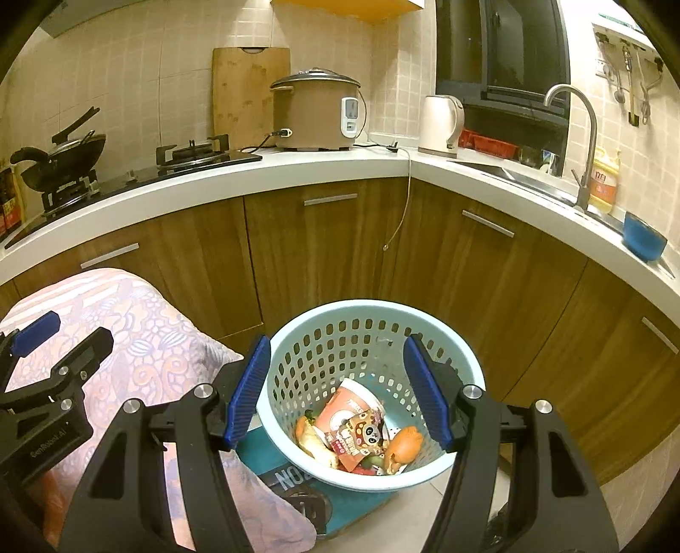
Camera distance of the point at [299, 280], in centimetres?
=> 65.5 cm
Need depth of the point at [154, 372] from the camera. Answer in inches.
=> 7.7 in
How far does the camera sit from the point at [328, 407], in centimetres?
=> 39.5 cm
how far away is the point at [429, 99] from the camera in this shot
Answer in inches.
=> 30.1 in
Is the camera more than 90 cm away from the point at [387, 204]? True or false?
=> false
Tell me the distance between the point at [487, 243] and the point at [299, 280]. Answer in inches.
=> 18.3 in
